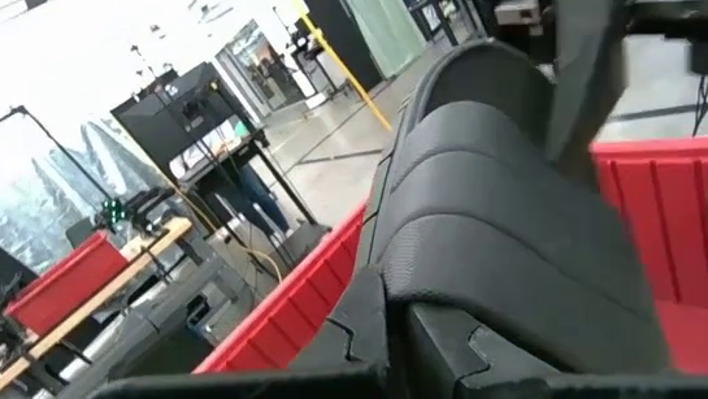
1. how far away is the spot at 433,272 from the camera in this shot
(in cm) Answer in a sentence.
The spot at 433,272 lies at roughly 8.6 centimeters from the camera.
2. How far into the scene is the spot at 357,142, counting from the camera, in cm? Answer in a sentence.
The depth of the spot at 357,142 is 447.5 centimeters.
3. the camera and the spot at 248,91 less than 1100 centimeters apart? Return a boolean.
true
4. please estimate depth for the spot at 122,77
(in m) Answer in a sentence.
From where the picture was taken, the spot at 122,77 is about 3.631 meters away.
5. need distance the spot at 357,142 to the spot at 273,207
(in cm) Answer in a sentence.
Going straight from the spot at 357,142 to the spot at 273,207 covers 160.3 centimeters.
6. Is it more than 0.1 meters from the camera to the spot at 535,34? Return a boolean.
true
